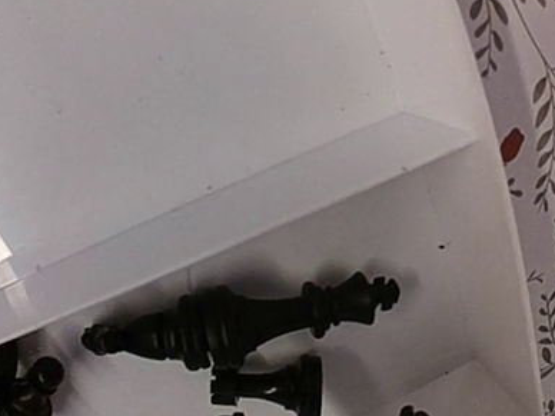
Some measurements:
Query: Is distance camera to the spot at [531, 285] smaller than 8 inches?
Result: yes
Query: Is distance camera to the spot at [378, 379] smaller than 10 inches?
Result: yes
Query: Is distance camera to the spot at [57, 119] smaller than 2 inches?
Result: no
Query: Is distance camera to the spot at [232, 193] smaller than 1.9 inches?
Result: no
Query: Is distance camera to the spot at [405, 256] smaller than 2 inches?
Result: no
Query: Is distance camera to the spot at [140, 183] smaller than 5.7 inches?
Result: yes
